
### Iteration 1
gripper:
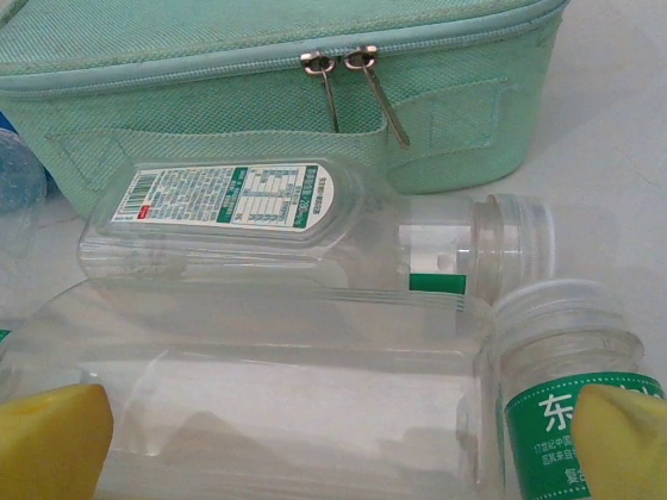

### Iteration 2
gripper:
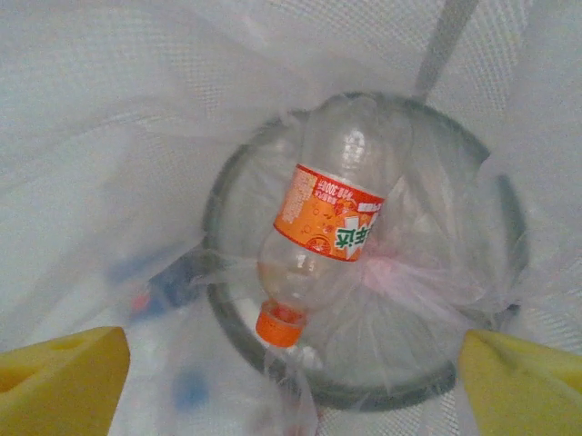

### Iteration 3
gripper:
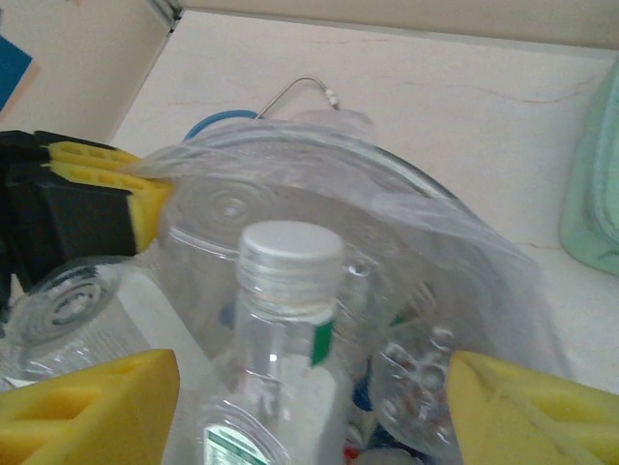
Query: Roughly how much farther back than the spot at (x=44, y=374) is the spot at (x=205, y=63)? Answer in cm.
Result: 48.7 cm
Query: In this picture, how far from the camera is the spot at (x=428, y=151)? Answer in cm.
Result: 45.6 cm
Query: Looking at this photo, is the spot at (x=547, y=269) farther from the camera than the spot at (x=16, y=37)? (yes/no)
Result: No
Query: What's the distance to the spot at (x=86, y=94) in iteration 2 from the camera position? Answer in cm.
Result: 29.2 cm
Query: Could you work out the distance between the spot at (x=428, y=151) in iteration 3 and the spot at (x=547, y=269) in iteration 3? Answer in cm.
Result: 18.2 cm
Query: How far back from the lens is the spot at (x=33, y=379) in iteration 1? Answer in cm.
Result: 14.6 cm
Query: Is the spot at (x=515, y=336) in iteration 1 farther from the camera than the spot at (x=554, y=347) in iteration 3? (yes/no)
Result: No
